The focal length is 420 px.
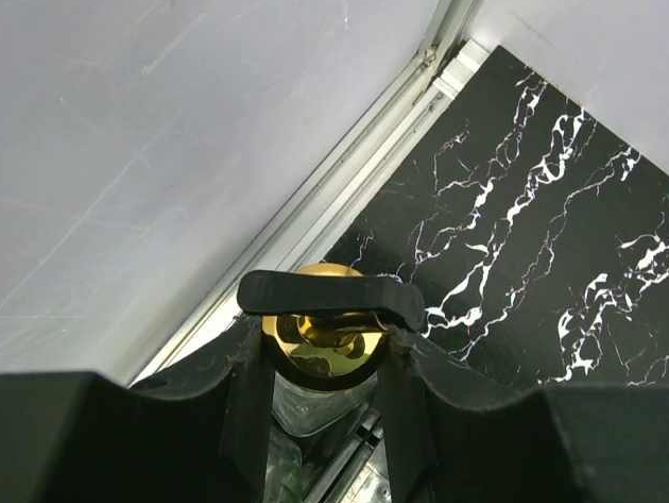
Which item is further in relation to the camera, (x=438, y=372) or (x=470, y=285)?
(x=470, y=285)

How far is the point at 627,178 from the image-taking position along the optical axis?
0.41 m

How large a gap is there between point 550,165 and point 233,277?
33.5cm

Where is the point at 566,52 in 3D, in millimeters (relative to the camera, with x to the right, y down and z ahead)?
(216, -185, 382)

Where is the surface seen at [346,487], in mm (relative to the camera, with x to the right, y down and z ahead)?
(8, 159, 275)

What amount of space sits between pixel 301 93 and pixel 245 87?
68 millimetres

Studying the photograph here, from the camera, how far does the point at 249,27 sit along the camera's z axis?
0.17m

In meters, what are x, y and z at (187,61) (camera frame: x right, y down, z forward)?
(-0.053, -0.069, 0.150)

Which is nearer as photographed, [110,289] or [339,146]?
[110,289]

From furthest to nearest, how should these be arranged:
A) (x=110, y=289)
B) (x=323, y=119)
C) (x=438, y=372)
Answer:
(x=323, y=119) > (x=110, y=289) > (x=438, y=372)

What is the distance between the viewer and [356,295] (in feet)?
0.32

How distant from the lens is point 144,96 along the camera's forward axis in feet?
0.47

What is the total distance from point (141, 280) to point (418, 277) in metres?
0.24

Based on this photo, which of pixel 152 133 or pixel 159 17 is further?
pixel 152 133

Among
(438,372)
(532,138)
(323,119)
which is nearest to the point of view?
(438,372)

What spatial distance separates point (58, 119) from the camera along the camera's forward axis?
0.396 feet

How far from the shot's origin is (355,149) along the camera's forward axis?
44.2cm

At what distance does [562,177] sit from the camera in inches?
16.03

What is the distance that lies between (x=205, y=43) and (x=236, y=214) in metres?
0.17

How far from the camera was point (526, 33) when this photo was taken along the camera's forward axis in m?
0.39

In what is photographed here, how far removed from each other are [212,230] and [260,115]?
3.96 inches

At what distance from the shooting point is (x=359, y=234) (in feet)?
1.26

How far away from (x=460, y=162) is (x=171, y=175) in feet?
0.96
